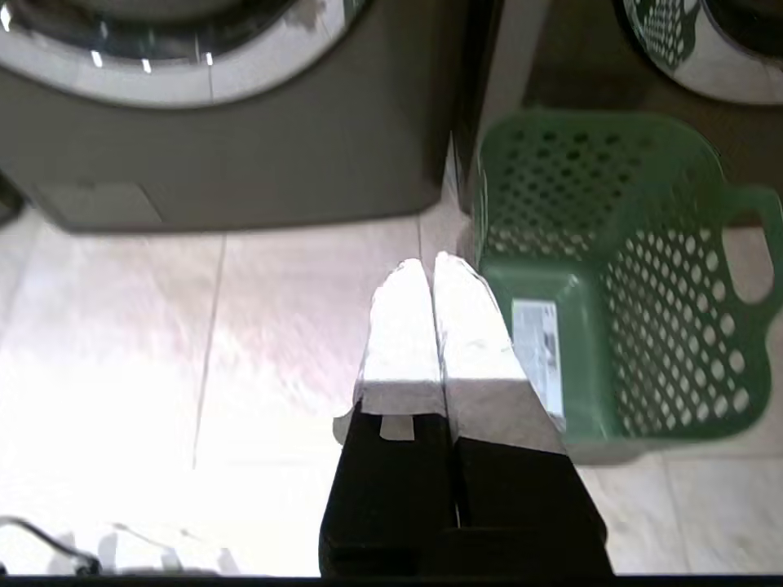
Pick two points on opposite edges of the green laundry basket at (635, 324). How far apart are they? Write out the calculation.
Real size ≈ 42.0 cm
Edges: (630, 114), (639, 441)
Size in pixels = sqrt((639 - 630)^2 + (441 - 114)^2) = 327 px
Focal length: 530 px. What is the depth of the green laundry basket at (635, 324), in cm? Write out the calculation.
Distance = focal length * real size / size in pixels = 530 * 42.0 / 327 = 68.1 cm
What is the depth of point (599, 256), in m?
0.81
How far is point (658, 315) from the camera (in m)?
0.68
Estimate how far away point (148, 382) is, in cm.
78.6
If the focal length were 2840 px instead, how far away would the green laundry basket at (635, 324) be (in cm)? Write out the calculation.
Distance = focal length * real size / size in pixels = 2840 * 42.0 / 327 = 364.8 cm
